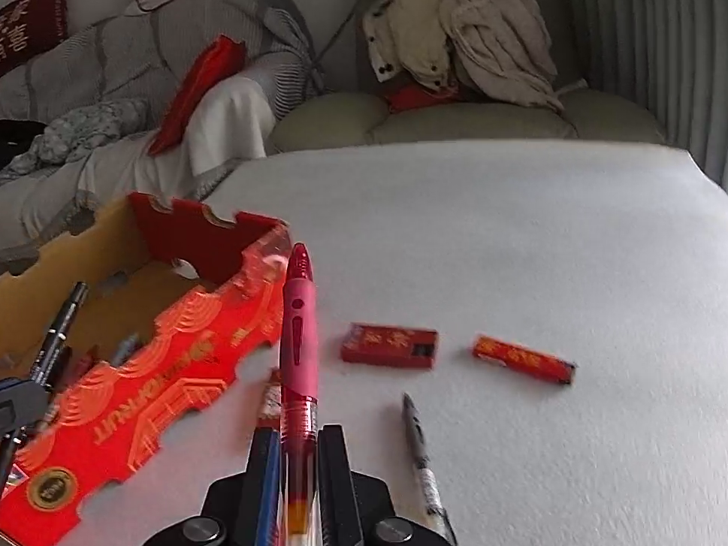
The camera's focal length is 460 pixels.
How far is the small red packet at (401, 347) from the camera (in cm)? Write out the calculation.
Real size ≈ 6.8 cm
Edge pixels: (344, 341), (436, 351)
Size in the image = √((436 - 344)² + (351 - 341)²) = 93 px
Distance = focal length · real size / size in the image = 460 · 6.8 / 93 = 33.6 cm
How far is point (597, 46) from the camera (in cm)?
106.2
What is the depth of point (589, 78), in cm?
118.2
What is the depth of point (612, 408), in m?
0.25
